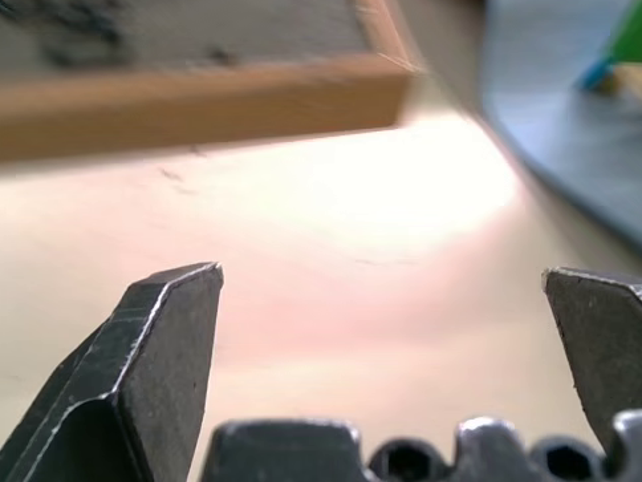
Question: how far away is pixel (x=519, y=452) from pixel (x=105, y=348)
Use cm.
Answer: About 5.0 centimeters.

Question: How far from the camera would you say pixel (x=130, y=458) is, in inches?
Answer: The depth is 2.5 inches.

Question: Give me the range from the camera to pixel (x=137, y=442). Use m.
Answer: It's roughly 0.062 meters from the lens.

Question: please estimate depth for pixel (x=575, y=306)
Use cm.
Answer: Estimated at 9.2 centimeters.

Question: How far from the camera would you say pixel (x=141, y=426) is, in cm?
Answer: Around 6.3 centimeters.

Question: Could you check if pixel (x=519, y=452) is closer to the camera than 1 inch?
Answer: no

